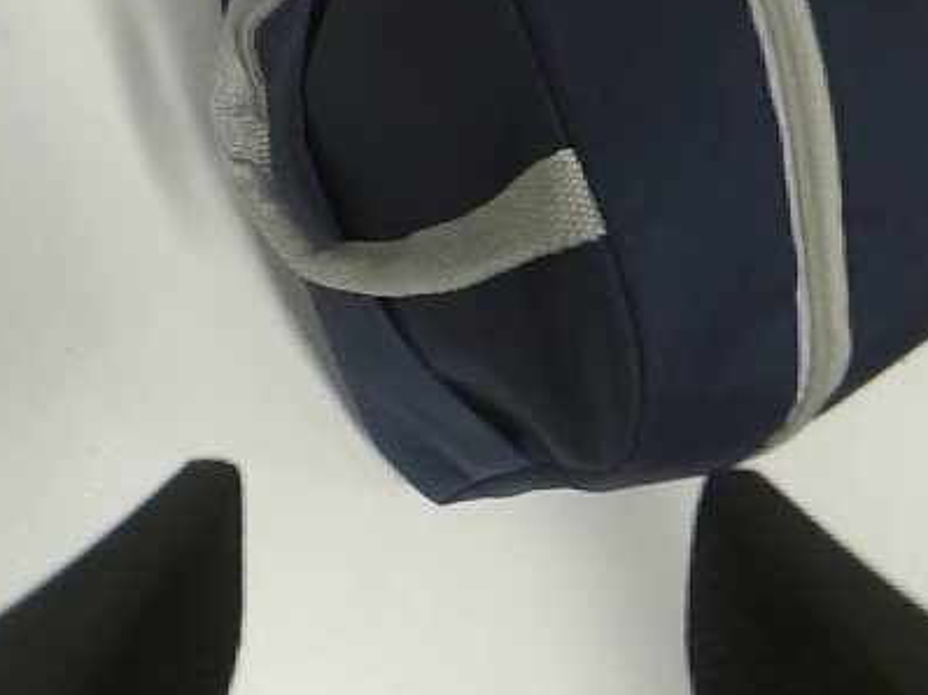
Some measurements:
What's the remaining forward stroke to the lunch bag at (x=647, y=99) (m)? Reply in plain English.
0.14 m.
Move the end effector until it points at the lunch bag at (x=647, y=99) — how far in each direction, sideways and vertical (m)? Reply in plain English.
Correction is 0.04 m to the right and 0.02 m up.
